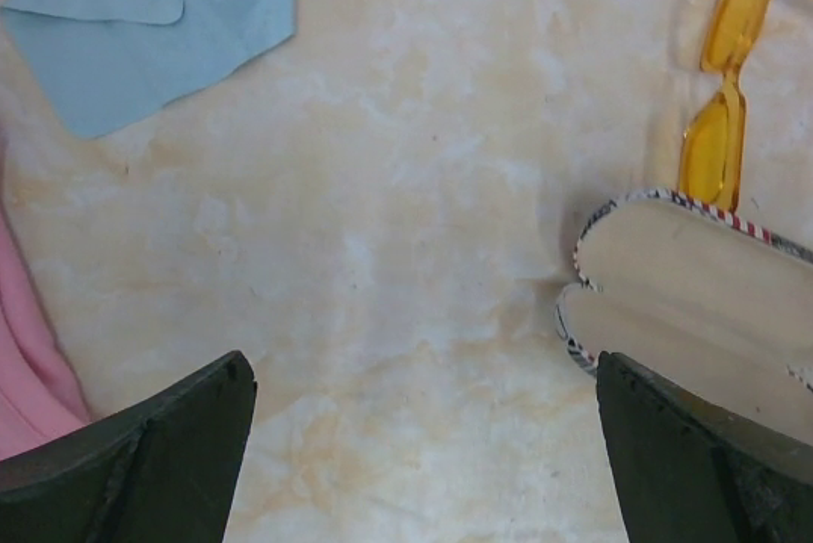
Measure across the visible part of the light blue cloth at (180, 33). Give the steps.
Physical span ~ 11.7 cm
Opposite edges: (8, 33), (292, 33)
Span in pixels = 292 - 8 = 284 px
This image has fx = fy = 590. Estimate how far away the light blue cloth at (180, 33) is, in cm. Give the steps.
Depth = focal length * physical span / span in pixels = 590 * 11.7 / 284 = 24.3 cm
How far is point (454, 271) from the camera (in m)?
0.280
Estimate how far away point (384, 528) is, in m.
0.266
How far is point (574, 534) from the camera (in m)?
0.286
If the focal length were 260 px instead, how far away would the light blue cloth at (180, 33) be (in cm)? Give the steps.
Depth = focal length * physical span / span in pixels = 260 * 11.7 / 284 = 10.7 cm
